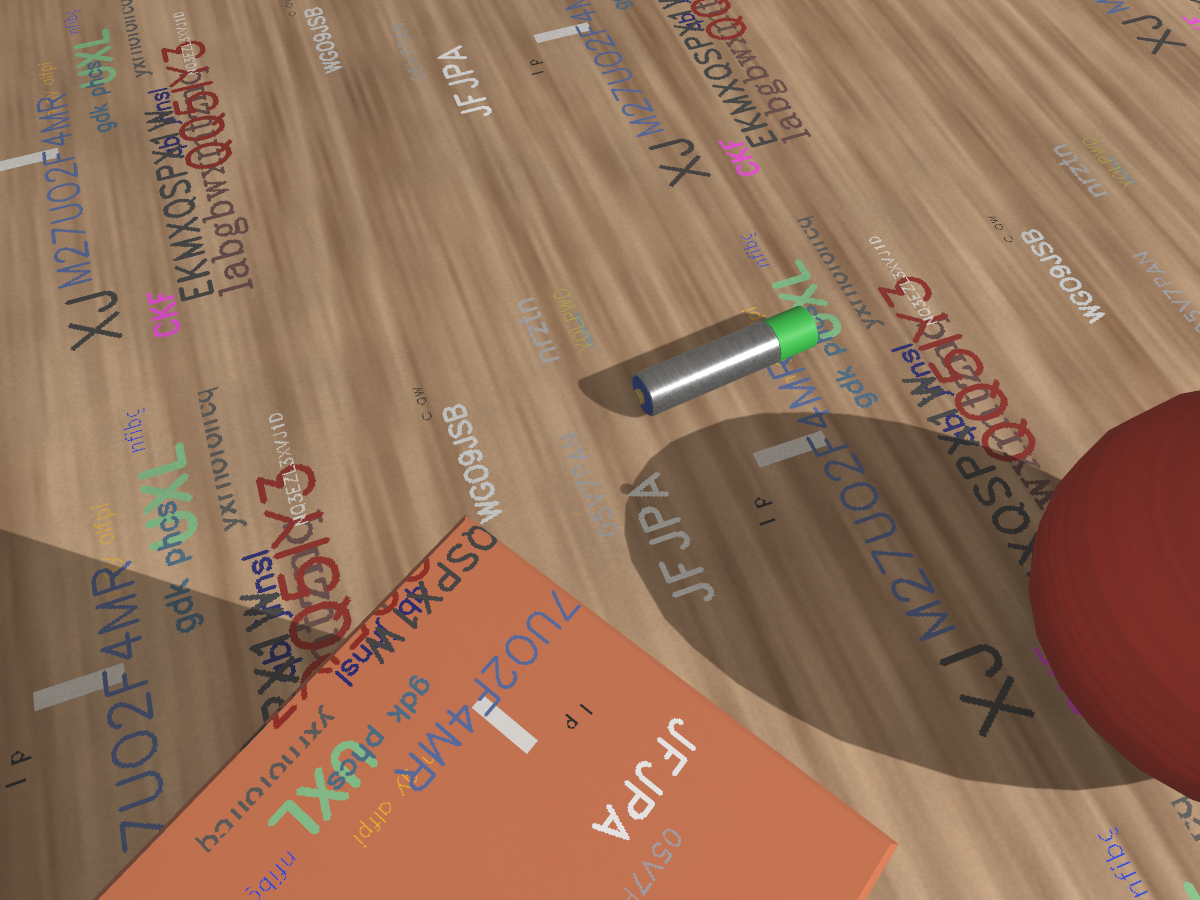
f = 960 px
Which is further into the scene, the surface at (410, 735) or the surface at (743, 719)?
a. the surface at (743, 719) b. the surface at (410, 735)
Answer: a. the surface at (743, 719)
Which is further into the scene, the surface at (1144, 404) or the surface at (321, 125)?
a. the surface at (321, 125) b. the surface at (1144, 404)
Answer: a. the surface at (321, 125)
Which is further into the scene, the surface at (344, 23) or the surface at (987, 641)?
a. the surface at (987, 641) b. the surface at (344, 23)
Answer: b. the surface at (344, 23)
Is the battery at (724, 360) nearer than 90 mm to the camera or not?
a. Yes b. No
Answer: b. No
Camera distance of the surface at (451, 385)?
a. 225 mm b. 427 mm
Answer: a. 225 mm
